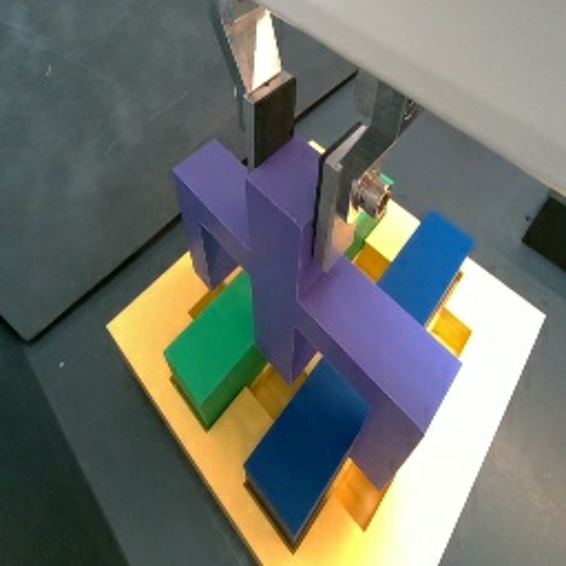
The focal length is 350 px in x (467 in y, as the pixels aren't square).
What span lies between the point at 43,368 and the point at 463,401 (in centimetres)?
32.7

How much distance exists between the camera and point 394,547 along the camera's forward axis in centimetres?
18.5

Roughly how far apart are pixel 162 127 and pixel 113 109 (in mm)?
46

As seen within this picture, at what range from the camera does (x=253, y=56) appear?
0.126m

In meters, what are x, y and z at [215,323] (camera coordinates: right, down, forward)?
(-0.038, 0.018, 0.219)

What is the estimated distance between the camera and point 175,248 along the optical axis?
0.353 m

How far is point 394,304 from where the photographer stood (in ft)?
0.495

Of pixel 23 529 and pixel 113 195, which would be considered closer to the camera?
pixel 23 529

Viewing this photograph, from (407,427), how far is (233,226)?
0.102 m

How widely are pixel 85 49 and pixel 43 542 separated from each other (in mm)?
301

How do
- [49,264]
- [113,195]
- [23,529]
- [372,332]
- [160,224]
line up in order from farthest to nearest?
[160,224]
[113,195]
[49,264]
[23,529]
[372,332]

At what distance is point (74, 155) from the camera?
1.019ft

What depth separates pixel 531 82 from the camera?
0.178ft

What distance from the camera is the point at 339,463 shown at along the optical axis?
17.8 centimetres

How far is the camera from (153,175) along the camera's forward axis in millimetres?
348

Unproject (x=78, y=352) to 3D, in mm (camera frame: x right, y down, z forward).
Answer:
(-172, 44, 299)

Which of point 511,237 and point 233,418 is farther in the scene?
point 511,237

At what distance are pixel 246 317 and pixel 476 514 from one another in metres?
0.193

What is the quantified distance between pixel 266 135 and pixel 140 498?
21.3cm

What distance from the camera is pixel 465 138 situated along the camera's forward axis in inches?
17.47

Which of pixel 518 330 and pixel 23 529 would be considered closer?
pixel 23 529

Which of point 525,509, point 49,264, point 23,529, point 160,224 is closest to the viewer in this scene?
point 23,529

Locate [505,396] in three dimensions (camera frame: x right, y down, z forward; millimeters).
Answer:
(150, 55, 225)
